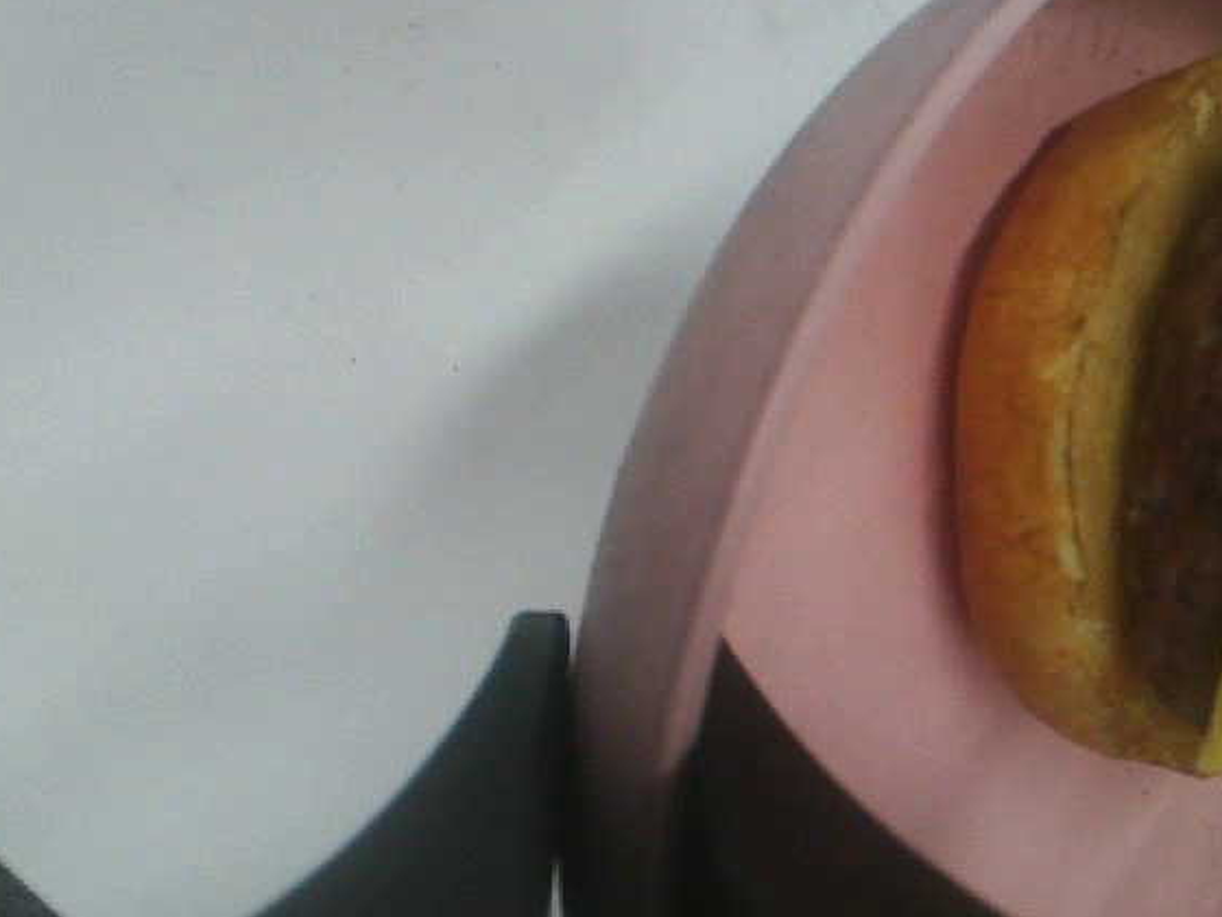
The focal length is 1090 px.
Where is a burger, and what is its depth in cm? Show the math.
Location: (1124, 426)
Edges: (1116, 758), (1133, 90)
Size in the image = sqrt((1133 - 1116)^2 + (758 - 90)^2) = 668 px
Physical size ≈ 8.5 cm
Depth = focal length * physical size / size in the image = 1090 * 8.5 / 668 = 13.9 cm
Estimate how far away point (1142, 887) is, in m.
0.178
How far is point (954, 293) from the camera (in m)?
0.146
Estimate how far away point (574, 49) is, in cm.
30.6
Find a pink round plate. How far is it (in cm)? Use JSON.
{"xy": [817, 468], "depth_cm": 13.9}
